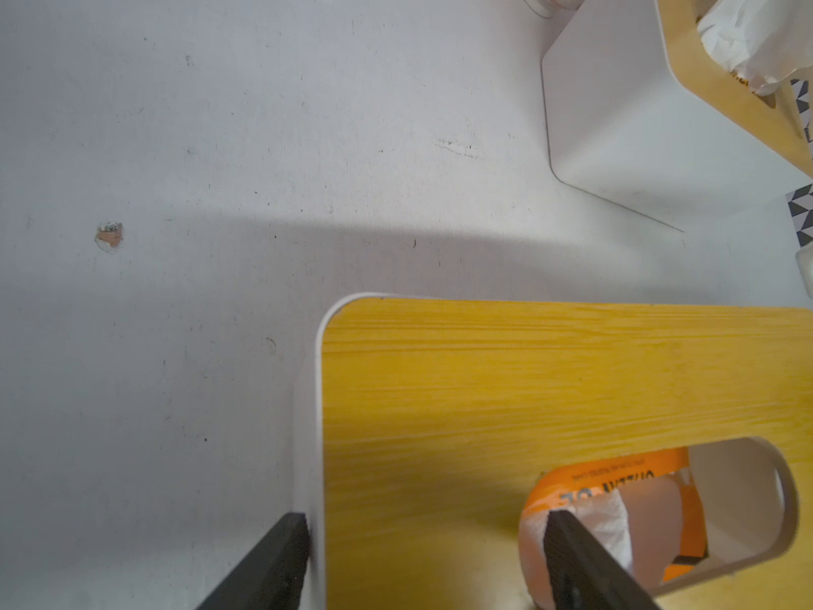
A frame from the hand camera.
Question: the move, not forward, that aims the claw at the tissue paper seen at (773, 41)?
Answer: right: 0.24 meters and up: 0.15 meters

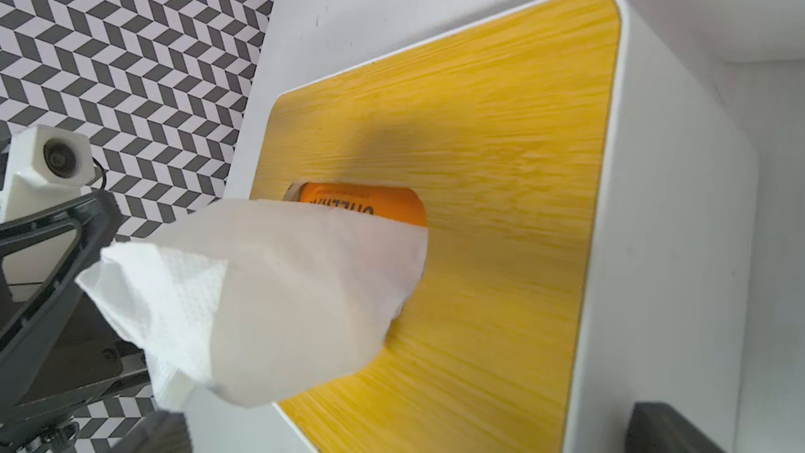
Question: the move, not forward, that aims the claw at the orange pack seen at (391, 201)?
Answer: right: 0.01 meters and up: 0.01 meters

